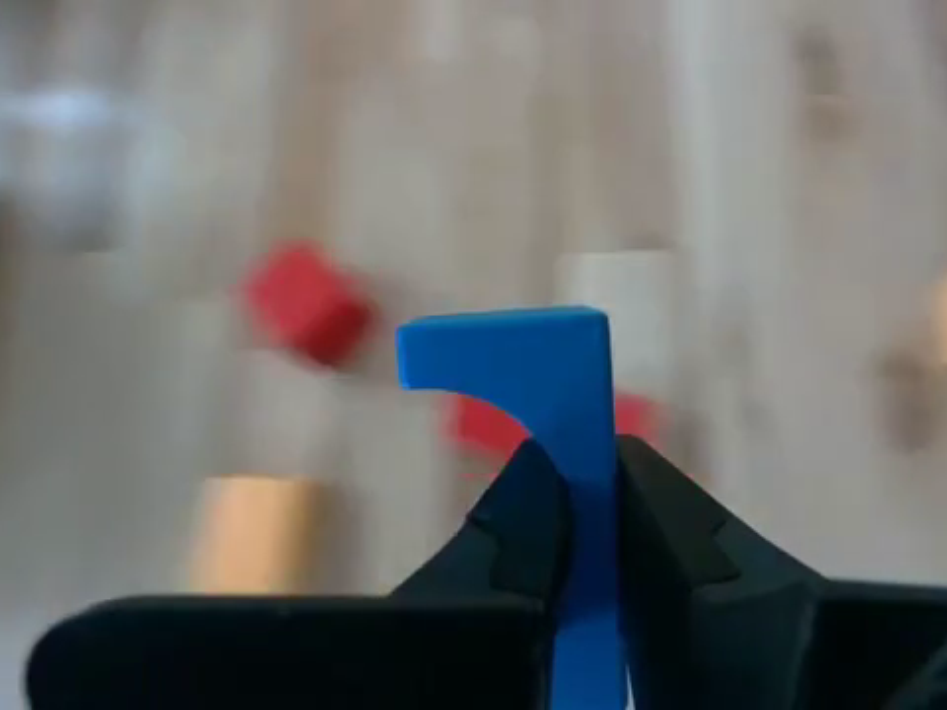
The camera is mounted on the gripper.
1. A person facing toward the camera: which side of the blue block at (517, 357) is the red cube at (308, 304) on for them, left or right?
Right
2. With only leftward moves allowed in the camera's view, which of the blue block at (517, 357) or the red cube at (308, 304) should be moved to close the gap between them?
The blue block
